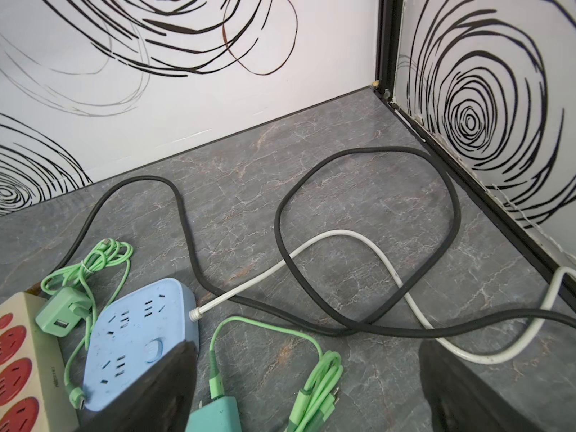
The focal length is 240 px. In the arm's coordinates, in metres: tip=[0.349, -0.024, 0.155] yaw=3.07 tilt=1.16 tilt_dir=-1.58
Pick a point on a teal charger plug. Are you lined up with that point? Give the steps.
Teal charger plug: at (215, 417)
Spot straight below the gripper: (331, 389)
Offset right in the image: about -0.092 m
Offset up in the image: about -0.016 m
Image right, in the arm's axes = (cos(yaw), sin(yaw)) = (cos(3.07), sin(3.07)) = (-0.997, 0.072)
Image up, in the arm's axes = (-sin(yaw), cos(yaw)) = (-0.072, -0.997)
Move = offset right * image right + offset up * image up = -0.092 * (-0.997, 0.072) + (-0.016) * (-0.072, -0.997) = (0.093, 0.009) m
Goal = tip + move = (0.349, -0.024) + (0.093, 0.009) = (0.442, -0.015) m
Length of the move = sqrt(0.093^2 + 0.009^2) = 0.093 m
Lined up (within 0.02 m)? 0.093 >= 0.02, so no
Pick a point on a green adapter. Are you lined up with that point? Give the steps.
Green adapter: at (67, 308)
Spot straight below the gripper: (331, 389)
Offset right in the image: about -0.289 m
Offset up in the image: about 0.073 m
Image right, in the arm's axes = (cos(yaw), sin(yaw)) = (cos(3.07), sin(3.07)) = (-0.997, 0.072)
Image up, in the arm's axes = (-sin(yaw), cos(yaw)) = (-0.072, -0.997)
Move = offset right * image right + offset up * image up = -0.289 * (-0.997, 0.072) + 0.073 * (-0.072, -0.997) = (0.283, -0.094) m
Goal = tip + move = (0.349, -0.024) + (0.283, -0.094) = (0.632, -0.118) m
Length of the move = sqrt(0.283^2 + (-0.094)^2) = 0.298 m
Lined up (within 0.02 m)? 0.298 >= 0.02, so no
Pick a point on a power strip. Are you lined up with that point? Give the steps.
Power strip: at (145, 323)
Spot straight below the gripper: (331, 389)
Offset right in the image: about -0.182 m
Offset up in the image: about 0.053 m
Image right, in the arm's axes = (cos(yaw), sin(yaw)) = (cos(3.07), sin(3.07)) = (-0.997, 0.072)
Image up, in the arm's axes = (-sin(yaw), cos(yaw)) = (-0.072, -0.997)
Move = offset right * image right + offset up * image up = -0.182 * (-0.997, 0.072) + 0.053 * (-0.072, -0.997) = (0.178, -0.066) m
Goal = tip + move = (0.349, -0.024) + (0.178, -0.066) = (0.527, -0.090) m
Length of the move = sqrt(0.178^2 + (-0.066)^2) = 0.190 m
Lined up (within 0.02 m)? 0.190 >= 0.02, so no
